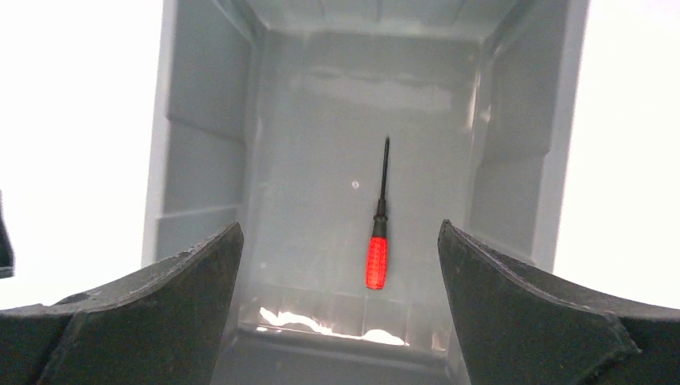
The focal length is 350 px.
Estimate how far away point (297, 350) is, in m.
0.397
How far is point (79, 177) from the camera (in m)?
0.429
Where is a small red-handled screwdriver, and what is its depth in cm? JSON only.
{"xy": [376, 260], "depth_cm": 37.8}
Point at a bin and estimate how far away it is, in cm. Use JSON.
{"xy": [298, 78], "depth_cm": 40.0}
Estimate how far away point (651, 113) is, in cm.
37.0
